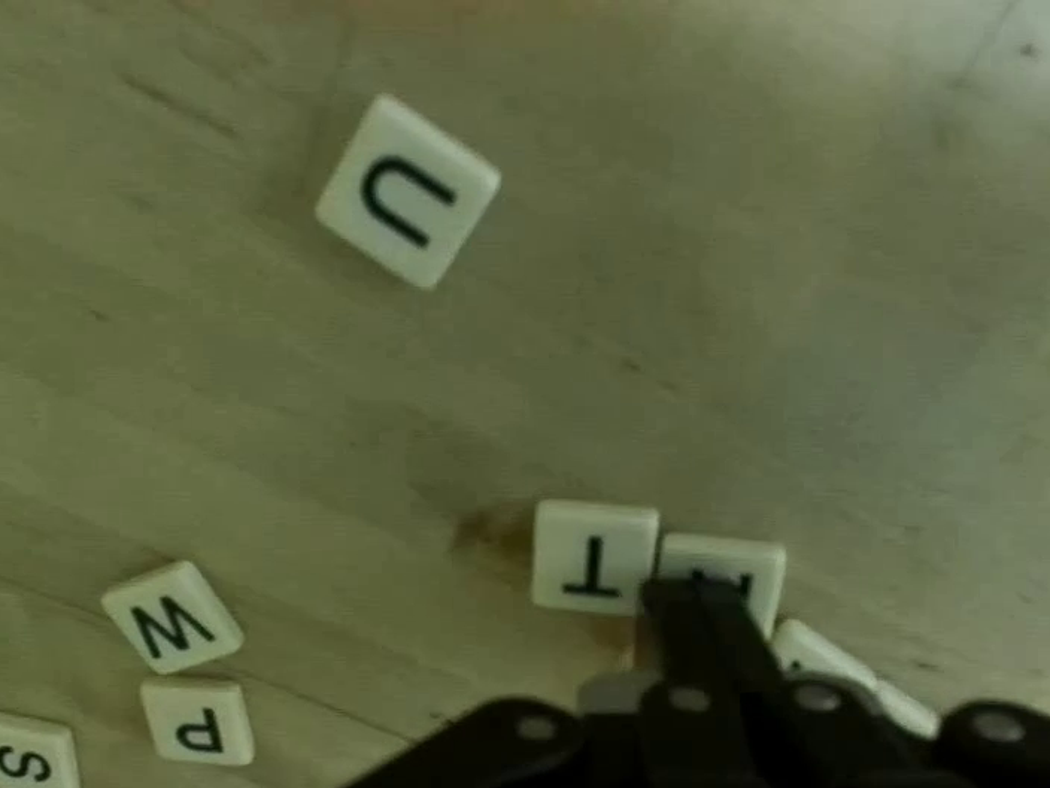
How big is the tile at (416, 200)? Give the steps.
True size ~ 1.9 cm
Endpoints: (344, 152), (468, 235)
Size in pixels = sqrt((468 - 344)**2 + (235 - 152)**2) = 149 px
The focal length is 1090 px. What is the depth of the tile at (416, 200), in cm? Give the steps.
Depth = focal length * true size / size in pixels = 1090 * 1.9 / 149 = 13.9 cm
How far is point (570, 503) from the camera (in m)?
0.170
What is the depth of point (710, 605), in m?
0.156
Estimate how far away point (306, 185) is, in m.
0.148
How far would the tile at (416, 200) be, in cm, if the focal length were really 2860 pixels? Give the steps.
Depth = focal length * true size / size in pixels = 2860 * 1.9 / 149 = 36.5 cm
